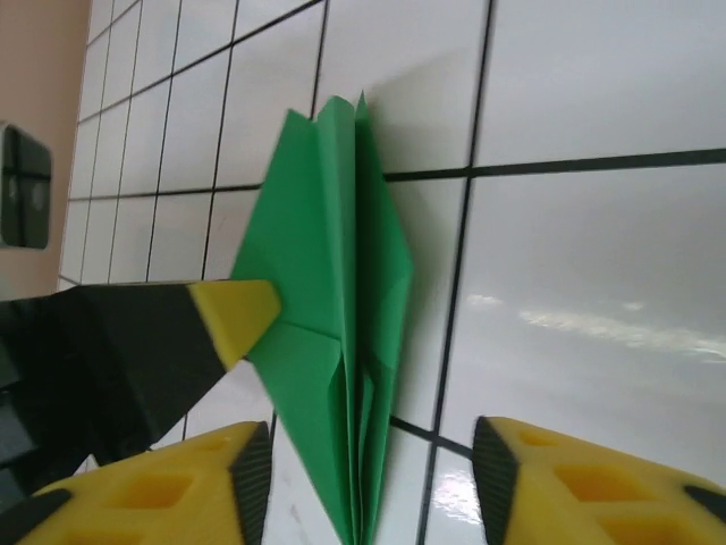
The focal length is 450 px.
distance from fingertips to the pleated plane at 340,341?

About 8.4cm.

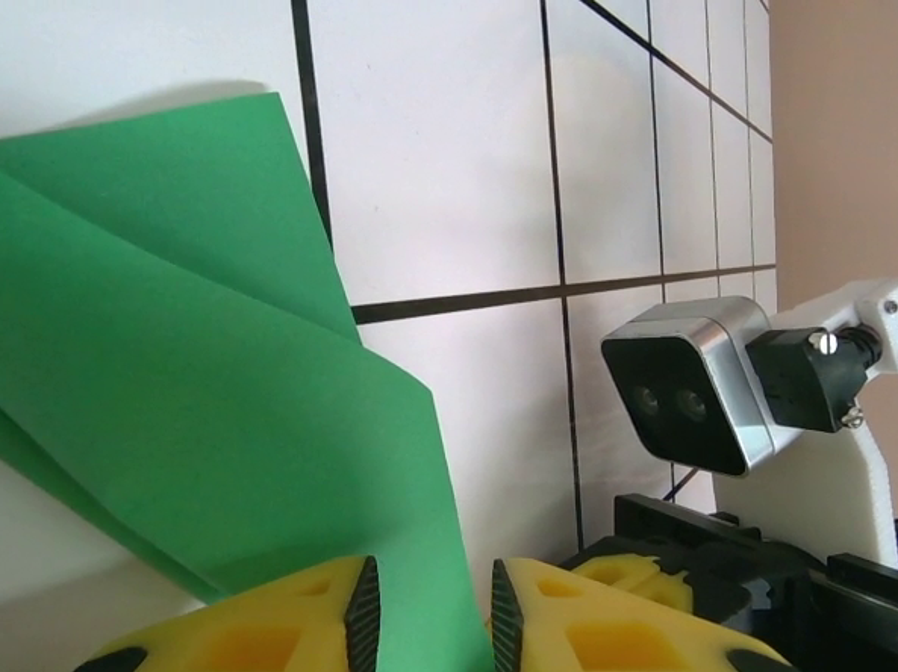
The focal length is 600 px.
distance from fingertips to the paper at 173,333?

About 5.5cm.

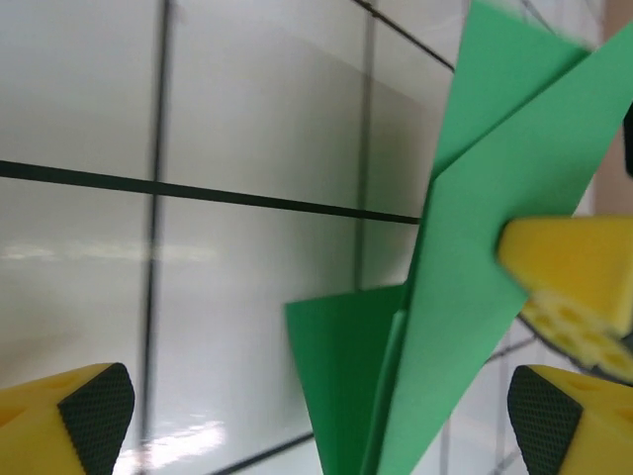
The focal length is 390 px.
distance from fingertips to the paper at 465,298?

About 5.8cm.

